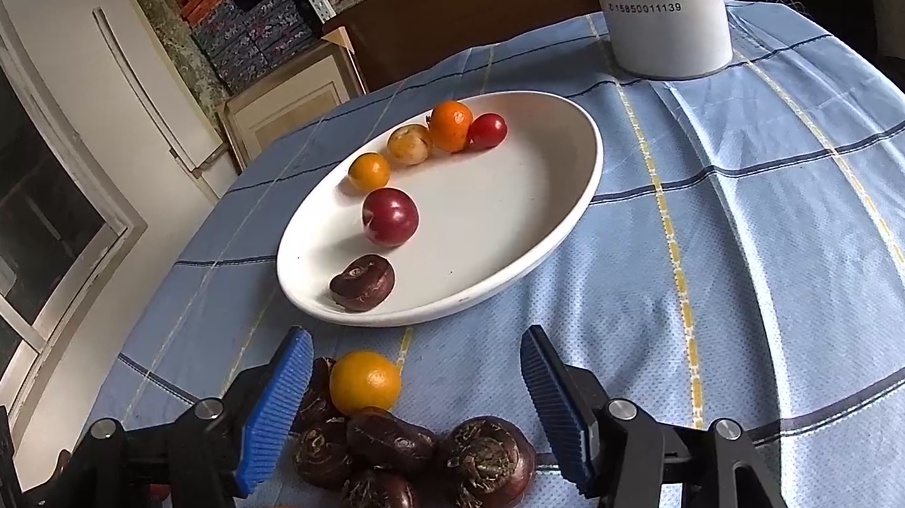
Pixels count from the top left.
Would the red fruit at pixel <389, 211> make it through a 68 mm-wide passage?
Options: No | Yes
Yes
